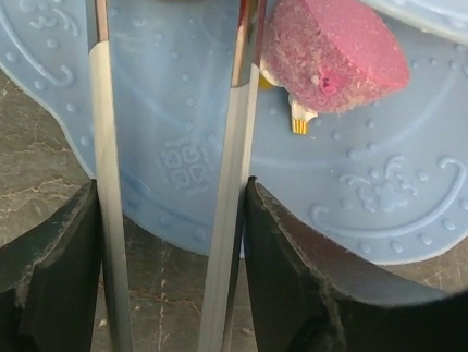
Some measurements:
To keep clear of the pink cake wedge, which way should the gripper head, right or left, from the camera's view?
left
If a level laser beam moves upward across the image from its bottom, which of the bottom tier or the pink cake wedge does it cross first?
the bottom tier
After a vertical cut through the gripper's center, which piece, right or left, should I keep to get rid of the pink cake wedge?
left
